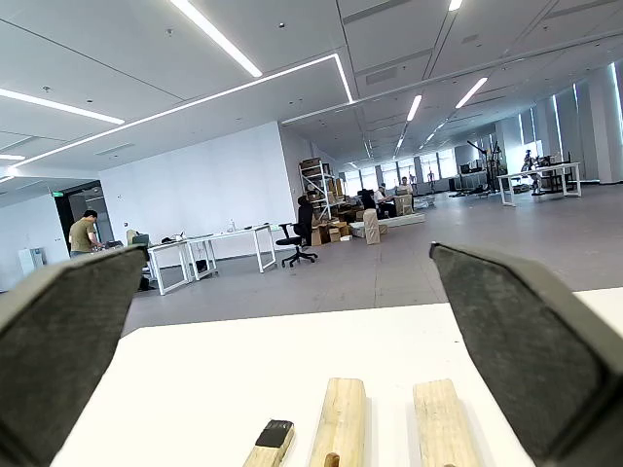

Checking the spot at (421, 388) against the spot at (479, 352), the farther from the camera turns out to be the spot at (421, 388).
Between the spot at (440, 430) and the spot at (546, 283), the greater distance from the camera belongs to the spot at (440, 430).
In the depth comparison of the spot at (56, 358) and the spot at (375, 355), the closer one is the spot at (56, 358).
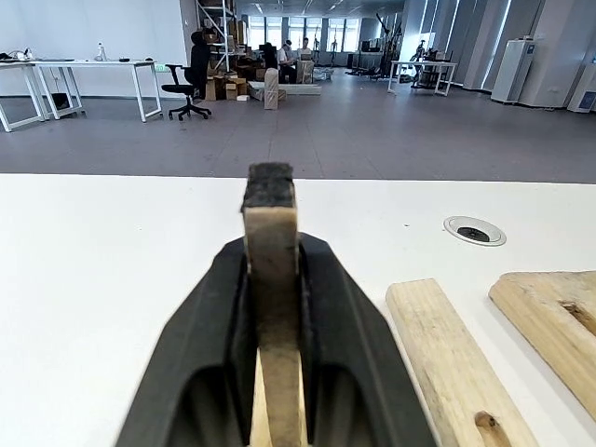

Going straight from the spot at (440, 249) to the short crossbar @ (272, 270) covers two hundred fifty-six millimetres.
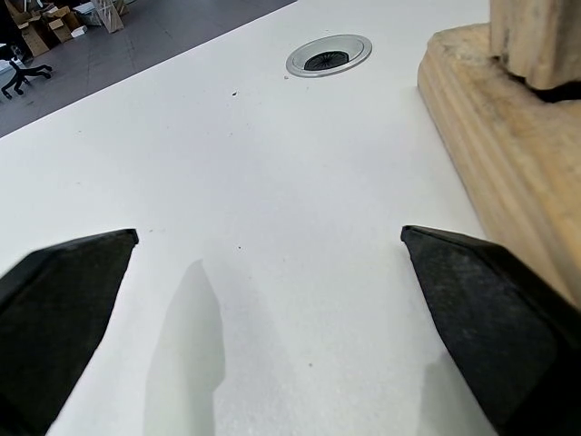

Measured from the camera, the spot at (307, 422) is eighty-six millimetres away.
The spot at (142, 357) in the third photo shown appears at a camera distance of one hundred eight millimetres.
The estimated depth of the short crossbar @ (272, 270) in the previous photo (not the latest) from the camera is sixty-eight millimetres.
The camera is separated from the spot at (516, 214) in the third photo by eighty-eight millimetres.
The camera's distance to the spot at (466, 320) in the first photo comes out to seventy-seven millimetres.
